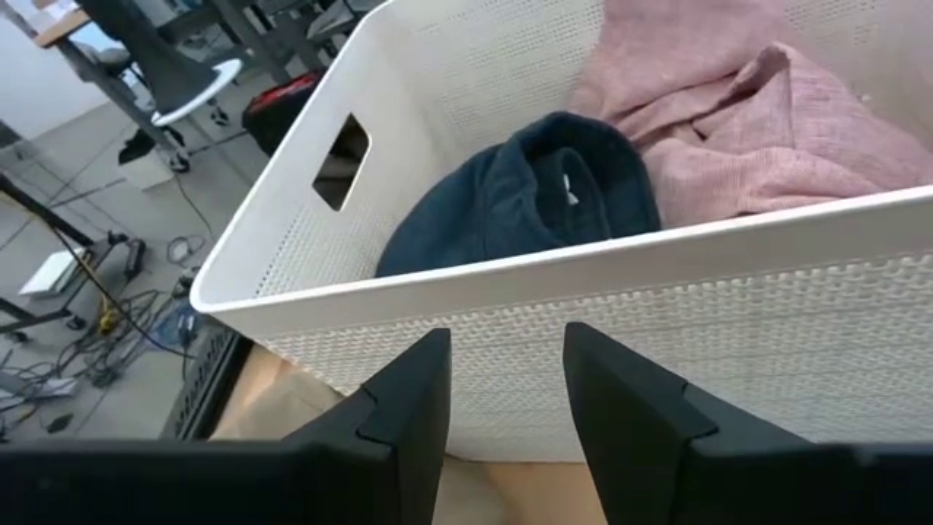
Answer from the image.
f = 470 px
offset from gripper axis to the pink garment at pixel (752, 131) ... 5.6 inches to the right, 1.5 inches up
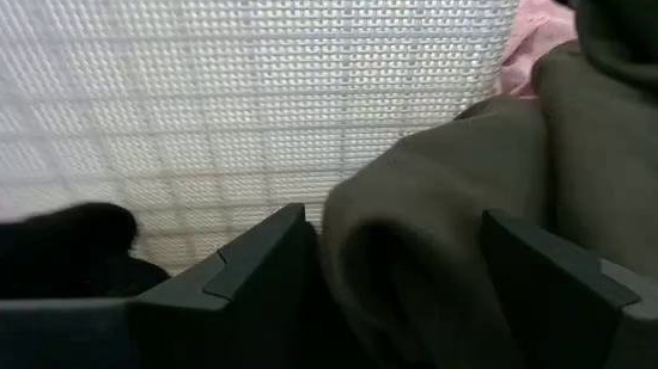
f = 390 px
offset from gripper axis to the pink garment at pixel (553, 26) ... 7.2 inches to the right, 1.7 inches up
